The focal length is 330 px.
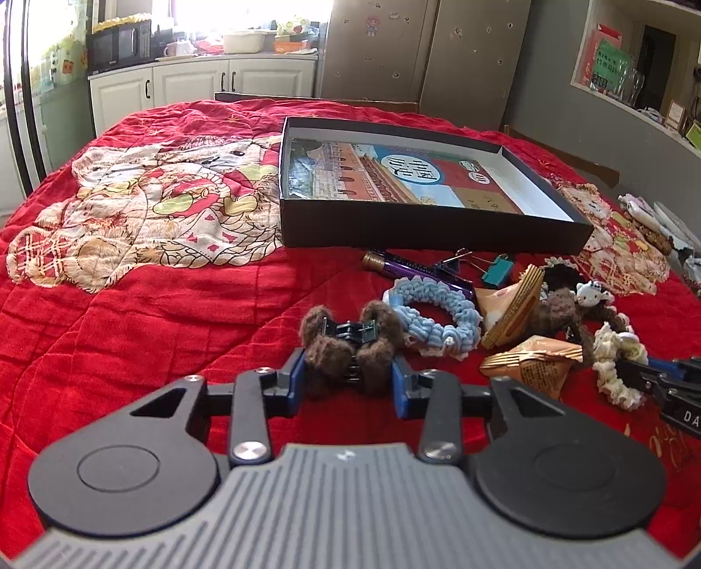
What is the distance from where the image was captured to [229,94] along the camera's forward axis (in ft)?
1.958

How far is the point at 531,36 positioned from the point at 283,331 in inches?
71.19

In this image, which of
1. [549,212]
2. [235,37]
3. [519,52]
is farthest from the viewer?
[235,37]

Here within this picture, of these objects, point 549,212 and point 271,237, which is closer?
point 271,237

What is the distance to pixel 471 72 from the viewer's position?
121.5 centimetres

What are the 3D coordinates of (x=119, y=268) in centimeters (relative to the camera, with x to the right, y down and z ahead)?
(-16.7, -0.7, 19.8)

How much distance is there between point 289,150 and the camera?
0.353m

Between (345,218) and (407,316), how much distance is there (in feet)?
0.297

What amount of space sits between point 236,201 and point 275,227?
0.058 meters

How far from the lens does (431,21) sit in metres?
1.043

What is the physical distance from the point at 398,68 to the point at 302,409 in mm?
1452

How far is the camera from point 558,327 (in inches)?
6.42

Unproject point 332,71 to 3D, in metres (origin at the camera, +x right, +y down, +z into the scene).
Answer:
(-0.062, -0.879, 1.182)

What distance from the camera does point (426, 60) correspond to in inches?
46.15

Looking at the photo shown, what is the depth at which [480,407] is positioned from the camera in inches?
3.56

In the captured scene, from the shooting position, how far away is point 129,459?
0.160 feet
